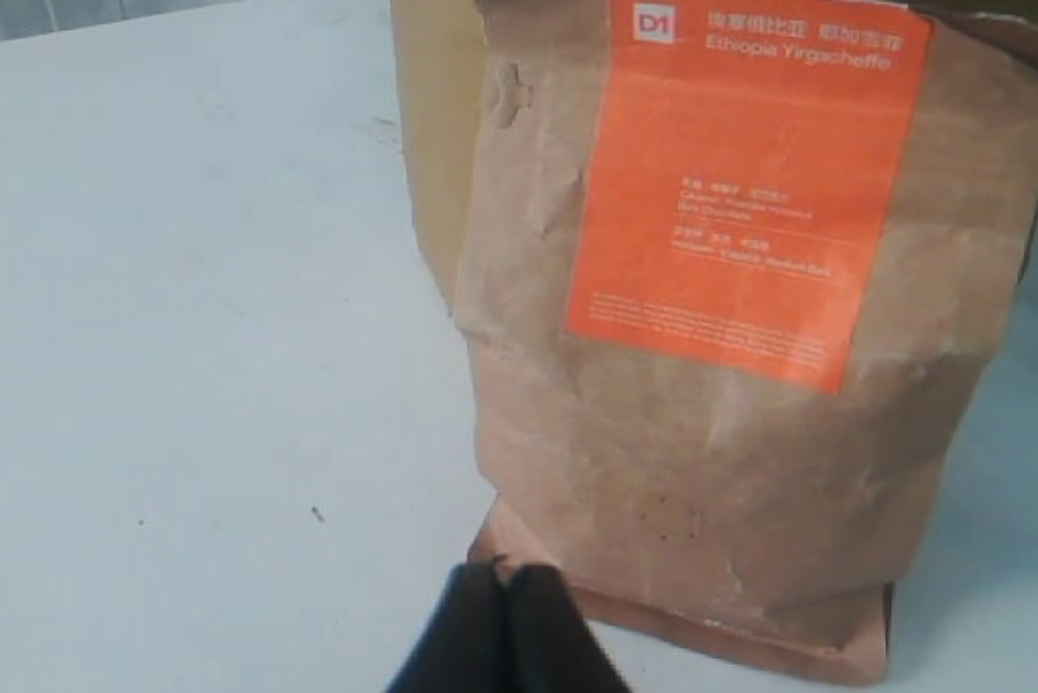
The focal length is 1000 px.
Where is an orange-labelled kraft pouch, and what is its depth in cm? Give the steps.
Pixel: (740, 311)
Opposite edges: (457, 286), (988, 358)
Apparent size = √((988 − 457)² + (358 − 286)²) = 536 px
Actual size ≈ 13.4 cm
Depth = focal length × actual size ÷ apparent size = 1000 × 13.4 ÷ 536 = 25.0 cm
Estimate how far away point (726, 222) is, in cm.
24.7
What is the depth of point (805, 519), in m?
0.257
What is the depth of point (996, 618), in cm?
30.6
